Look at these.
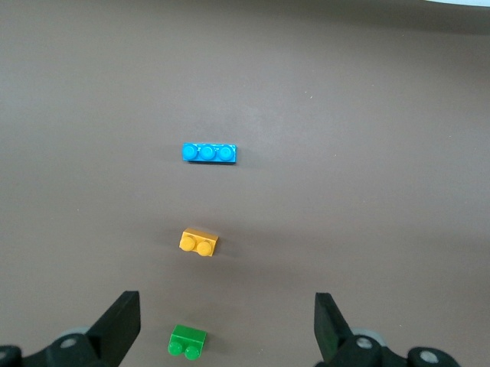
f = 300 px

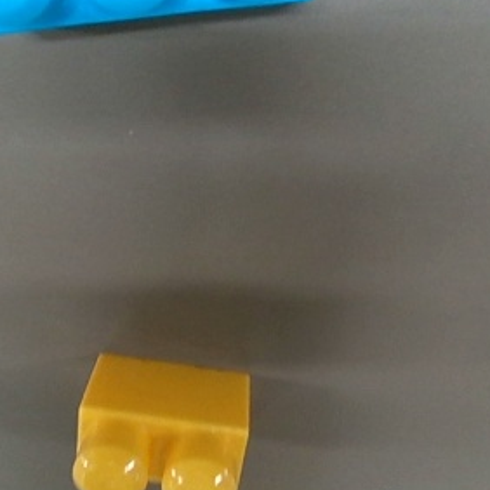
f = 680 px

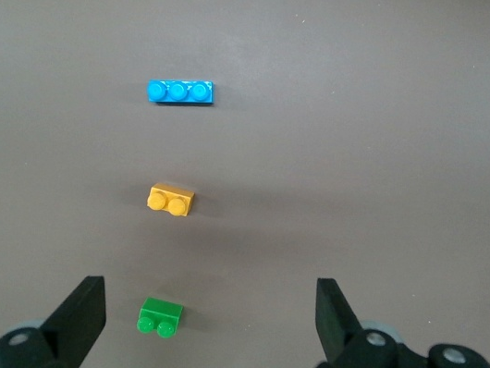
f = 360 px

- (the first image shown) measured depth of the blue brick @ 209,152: 20.5 inches
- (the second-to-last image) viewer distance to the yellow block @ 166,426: 9.6 inches
